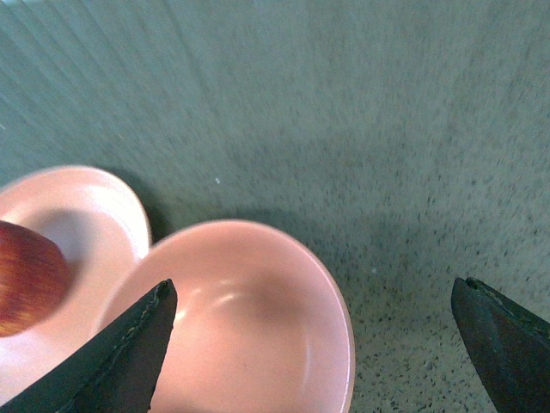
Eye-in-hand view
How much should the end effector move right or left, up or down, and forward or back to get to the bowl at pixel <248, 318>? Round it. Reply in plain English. I can touch the bowl at pixel <248, 318> with my fingertips by moving 2 cm left, 10 cm down and 8 cm forward.
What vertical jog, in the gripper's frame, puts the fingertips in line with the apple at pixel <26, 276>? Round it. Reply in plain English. The up/down offset of the apple at pixel <26, 276> from the tool axis, in the end effector's frame, is 8 cm down.
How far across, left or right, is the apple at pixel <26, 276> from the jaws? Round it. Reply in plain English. The left/right displacement of the apple at pixel <26, 276> relative to the tool tip is 17 cm left.
